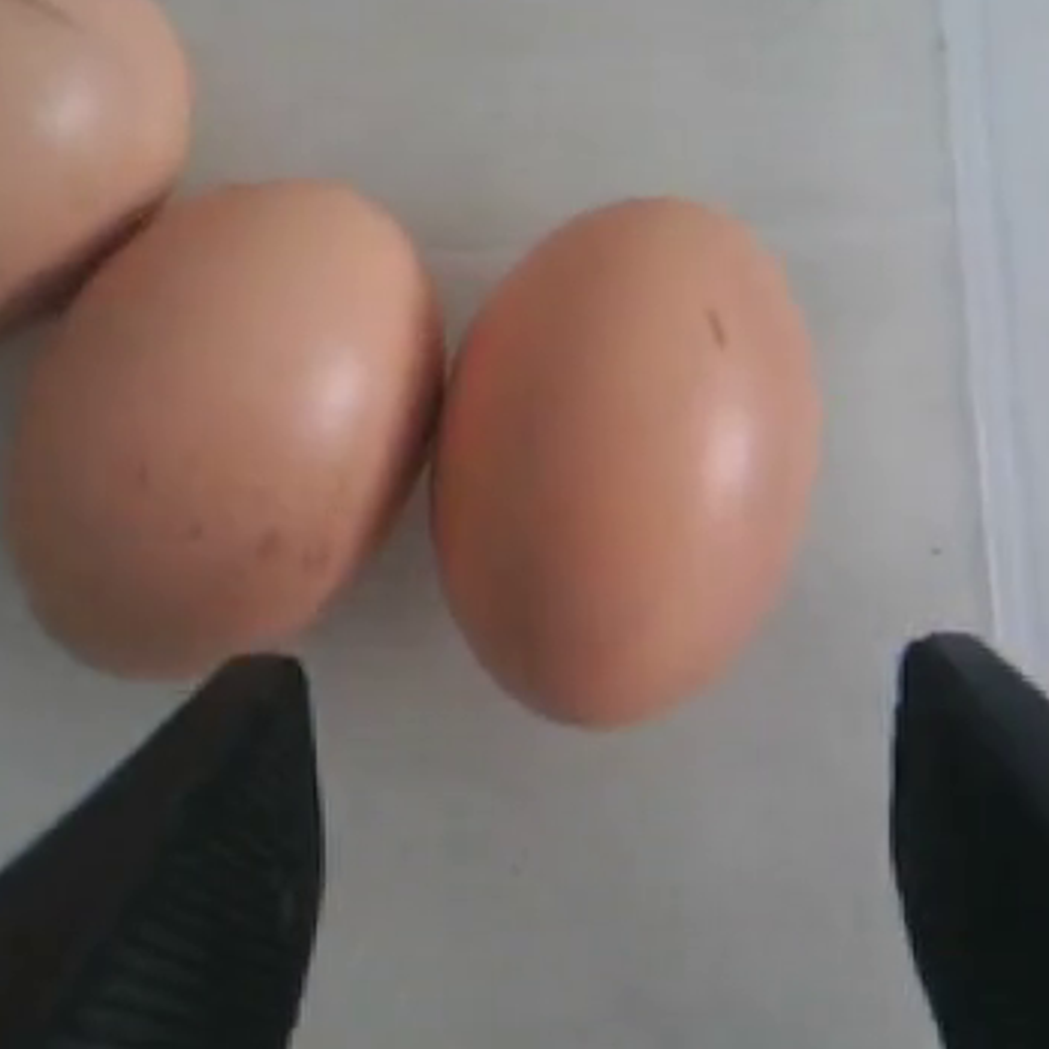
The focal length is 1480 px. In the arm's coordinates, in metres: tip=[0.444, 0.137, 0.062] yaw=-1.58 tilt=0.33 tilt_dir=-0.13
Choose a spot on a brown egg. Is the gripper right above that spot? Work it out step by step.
Brown egg: pixel (625, 459)
Spot straight below the gripper: (580, 662)
Offset right in the image: about 0.004 m
Offset up in the image: about 0.022 m
Image right, in the arm's axes = (cos(yaw), sin(yaw)) = (cos(-1.58), sin(-1.58)) = (-0.009, -1.000)
Image up, in the arm's axes = (-sin(yaw), cos(yaw)) = (1.000, -0.009)
Move = offset right * image right + offset up * image up = 0.004 * (-0.009, -1.000) + 0.022 * (1.000, -0.009) = (0.022, -0.004) m
New position = tip + move = (0.444, 0.137) + (0.022, -0.004) = (0.466, 0.133) m
Distance to move = sqrt(0.022^2 + (-0.004)^2) = 0.022 m
Lined up (within 0.02 m)? 0.022 >= 0.02, so no
